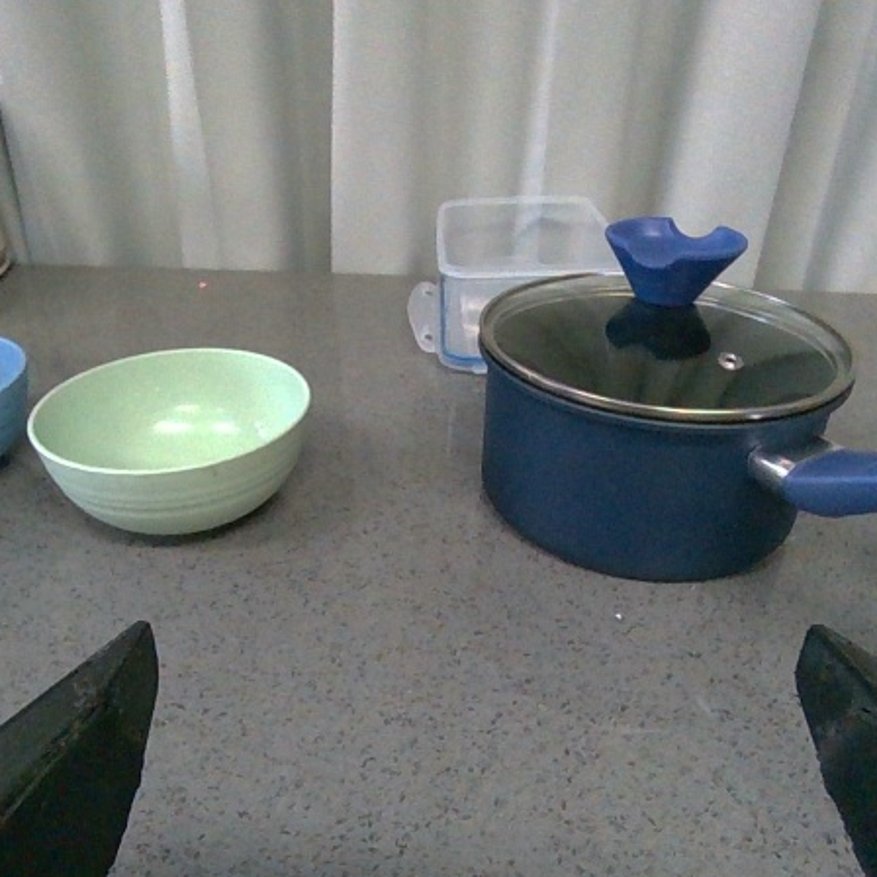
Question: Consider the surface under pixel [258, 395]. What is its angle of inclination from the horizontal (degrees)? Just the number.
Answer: 73

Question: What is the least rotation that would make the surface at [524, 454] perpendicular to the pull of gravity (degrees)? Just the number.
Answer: 86

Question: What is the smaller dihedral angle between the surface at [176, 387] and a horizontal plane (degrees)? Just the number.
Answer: 71

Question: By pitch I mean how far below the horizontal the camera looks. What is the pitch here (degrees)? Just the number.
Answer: 28

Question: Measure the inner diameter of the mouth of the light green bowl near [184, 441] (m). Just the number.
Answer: 0.123

